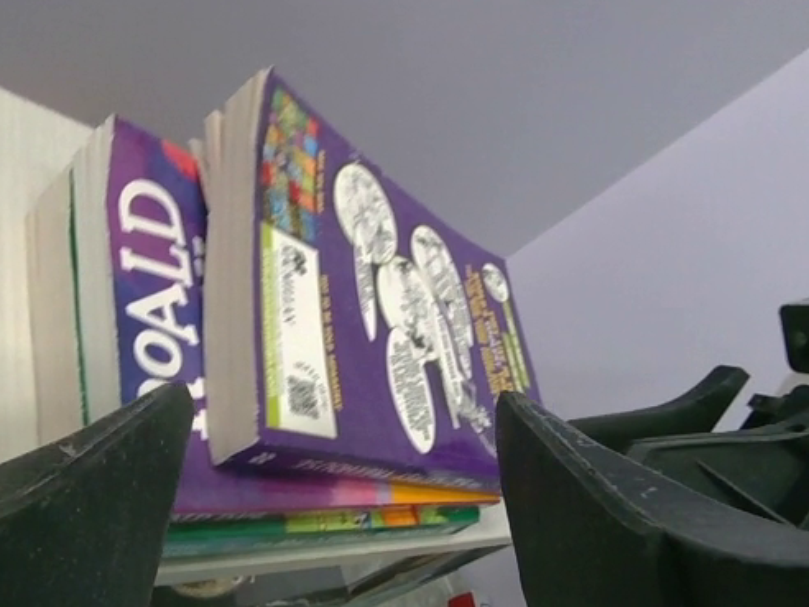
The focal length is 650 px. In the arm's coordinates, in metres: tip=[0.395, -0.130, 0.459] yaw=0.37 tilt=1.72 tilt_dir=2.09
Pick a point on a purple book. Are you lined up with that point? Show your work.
Purple book: at (385, 336)
Spot straight below the gripper: (196, 508)
Offset right in the picture: about 0.043 m
Offset up in the picture: about 0.085 m
Picture right, in the arm's axes = (cos(yaw), sin(yaw)) = (cos(0.37), sin(0.37)) = (0.932, 0.362)
Picture up, in the arm's axes = (-sin(yaw), cos(yaw)) = (-0.362, 0.932)
Move = offset right * picture right + offset up * picture up = 0.043 * (0.932, 0.362) + 0.085 * (-0.362, 0.932) = (0.009, 0.095) m
Goal = tip + move = (0.395, -0.130) + (0.009, 0.095) = (0.404, -0.035) m
Distance to move = sqrt(0.009^2 + 0.095^2) = 0.095 m
Lined up (within 0.02 m)? 0.095 >= 0.02, so no
